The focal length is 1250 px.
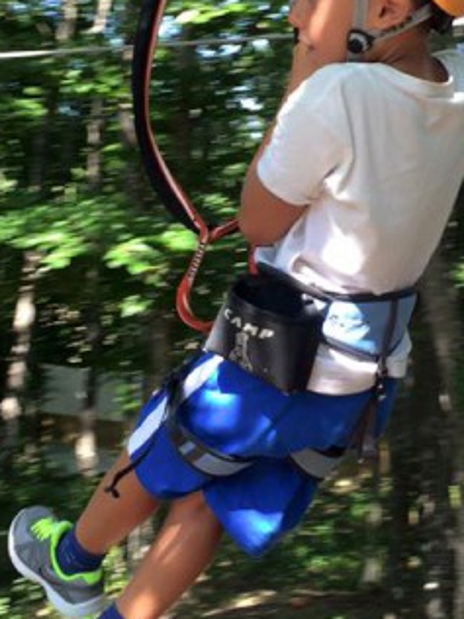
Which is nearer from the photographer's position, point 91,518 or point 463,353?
point 91,518

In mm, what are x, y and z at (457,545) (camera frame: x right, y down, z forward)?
(1342, 1403, 7455)

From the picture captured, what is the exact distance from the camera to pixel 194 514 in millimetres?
2222

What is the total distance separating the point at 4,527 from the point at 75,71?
4.01m

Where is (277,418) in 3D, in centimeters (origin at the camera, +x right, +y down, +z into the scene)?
(8, 18, 208)

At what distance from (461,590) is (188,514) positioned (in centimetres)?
539

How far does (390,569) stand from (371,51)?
6.74 metres

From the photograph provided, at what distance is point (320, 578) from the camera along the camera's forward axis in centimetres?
881

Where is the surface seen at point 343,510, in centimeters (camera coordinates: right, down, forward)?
(85, 152, 953)

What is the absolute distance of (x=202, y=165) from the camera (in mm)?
6776

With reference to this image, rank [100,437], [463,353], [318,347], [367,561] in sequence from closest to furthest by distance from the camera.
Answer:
[318,347], [463,353], [367,561], [100,437]

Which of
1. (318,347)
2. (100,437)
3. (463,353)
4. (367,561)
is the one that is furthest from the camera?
(100,437)

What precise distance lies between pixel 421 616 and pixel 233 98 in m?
3.65

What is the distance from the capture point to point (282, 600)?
855 centimetres

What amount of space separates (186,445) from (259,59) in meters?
4.73

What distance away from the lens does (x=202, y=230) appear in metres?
2.20

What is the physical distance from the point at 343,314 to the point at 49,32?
5745 mm

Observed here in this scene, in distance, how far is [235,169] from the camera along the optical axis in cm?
665

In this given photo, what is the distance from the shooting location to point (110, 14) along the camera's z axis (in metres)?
6.86

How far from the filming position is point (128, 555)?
8.02 metres

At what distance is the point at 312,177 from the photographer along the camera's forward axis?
1.95 meters

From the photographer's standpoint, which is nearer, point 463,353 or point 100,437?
point 463,353
